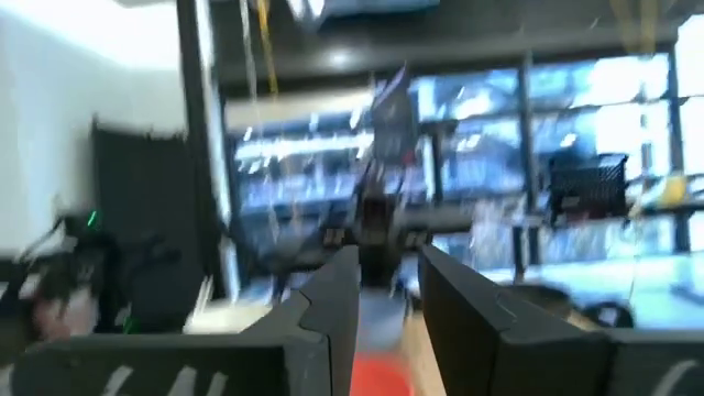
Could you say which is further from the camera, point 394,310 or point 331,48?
point 331,48

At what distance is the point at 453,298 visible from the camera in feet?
0.247

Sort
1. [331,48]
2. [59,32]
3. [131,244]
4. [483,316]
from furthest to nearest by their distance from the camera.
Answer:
[331,48]
[59,32]
[131,244]
[483,316]

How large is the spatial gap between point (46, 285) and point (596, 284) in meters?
3.977

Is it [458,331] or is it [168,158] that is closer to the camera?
[458,331]

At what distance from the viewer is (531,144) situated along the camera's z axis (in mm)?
3587

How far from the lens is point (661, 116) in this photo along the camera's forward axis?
11.332 feet

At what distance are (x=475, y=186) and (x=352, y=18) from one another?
6.782 ft

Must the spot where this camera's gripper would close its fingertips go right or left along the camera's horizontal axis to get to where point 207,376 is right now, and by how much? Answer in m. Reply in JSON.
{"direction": "left", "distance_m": 0.026}

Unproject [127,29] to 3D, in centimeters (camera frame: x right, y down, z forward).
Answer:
(-193.8, -141.3, 295.4)

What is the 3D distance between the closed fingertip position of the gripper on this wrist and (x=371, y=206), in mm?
525

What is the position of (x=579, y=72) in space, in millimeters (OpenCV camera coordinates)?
(2145, -1237, 3468)

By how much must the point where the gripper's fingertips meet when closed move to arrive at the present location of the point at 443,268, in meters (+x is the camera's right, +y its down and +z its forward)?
(0.010, -0.002, -0.023)

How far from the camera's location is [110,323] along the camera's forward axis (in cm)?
79.8

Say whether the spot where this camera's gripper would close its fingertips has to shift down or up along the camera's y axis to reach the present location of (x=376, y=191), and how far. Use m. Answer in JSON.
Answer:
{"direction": "up", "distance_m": 0.031}

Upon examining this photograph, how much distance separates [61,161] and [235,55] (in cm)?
178.6

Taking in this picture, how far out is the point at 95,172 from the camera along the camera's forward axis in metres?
2.804

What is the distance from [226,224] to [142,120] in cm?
292.6

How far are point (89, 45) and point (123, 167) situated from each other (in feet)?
3.169

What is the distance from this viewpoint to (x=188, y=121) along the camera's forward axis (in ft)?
2.516

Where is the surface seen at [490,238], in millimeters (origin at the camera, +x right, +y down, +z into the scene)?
(1210, 365, 3315)

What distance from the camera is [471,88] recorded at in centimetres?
354.8

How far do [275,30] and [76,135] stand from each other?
76.71 inches

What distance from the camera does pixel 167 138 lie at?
124.84 inches

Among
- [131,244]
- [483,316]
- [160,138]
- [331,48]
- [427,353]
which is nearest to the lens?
[483,316]

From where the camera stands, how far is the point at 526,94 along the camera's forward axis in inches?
138.54
